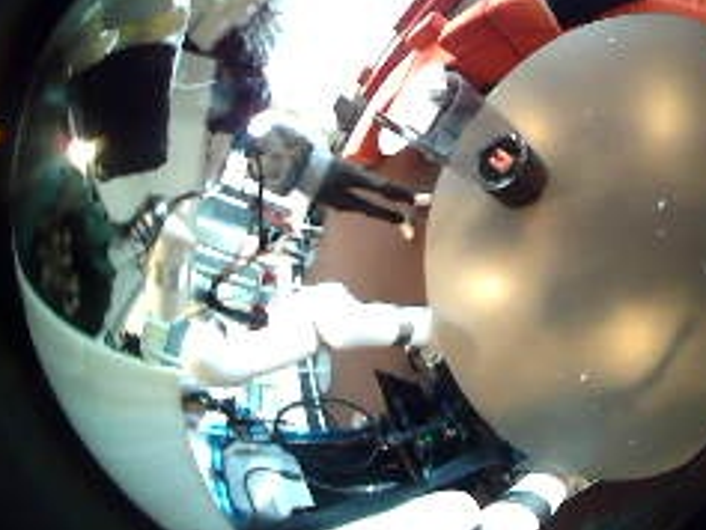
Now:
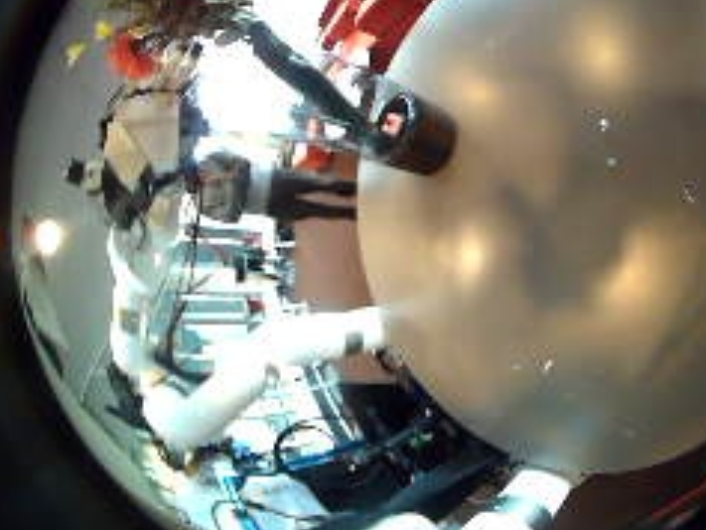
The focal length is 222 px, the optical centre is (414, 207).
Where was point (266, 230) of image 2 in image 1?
[300, 210]
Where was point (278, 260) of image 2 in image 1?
[302, 240]
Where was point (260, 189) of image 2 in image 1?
[316, 173]
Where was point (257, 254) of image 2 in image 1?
[283, 230]
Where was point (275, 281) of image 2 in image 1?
[293, 259]
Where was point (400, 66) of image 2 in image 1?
[502, 106]
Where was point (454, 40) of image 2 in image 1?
[553, 96]
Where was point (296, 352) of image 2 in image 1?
[352, 333]
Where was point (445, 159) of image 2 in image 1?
[532, 198]
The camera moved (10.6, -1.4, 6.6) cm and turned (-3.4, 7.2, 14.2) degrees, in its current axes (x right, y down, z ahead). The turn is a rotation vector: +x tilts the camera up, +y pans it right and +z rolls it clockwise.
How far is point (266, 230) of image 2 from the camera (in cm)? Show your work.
In image 1: (300, 210)
Lens distortion: too large to triangulate
Depth by eye ≈ 425.8 cm
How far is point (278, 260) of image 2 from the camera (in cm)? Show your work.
In image 1: (302, 240)
Lens distortion: too large to triangulate
Depth by eye ≈ 427.8 cm
